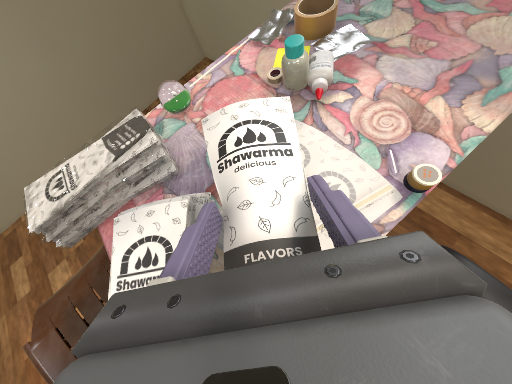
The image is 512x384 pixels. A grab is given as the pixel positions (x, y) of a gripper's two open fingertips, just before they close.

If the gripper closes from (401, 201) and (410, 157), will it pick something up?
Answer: Yes

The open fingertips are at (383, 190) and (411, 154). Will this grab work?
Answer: No

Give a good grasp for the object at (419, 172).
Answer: [[401, 168], [436, 195]]

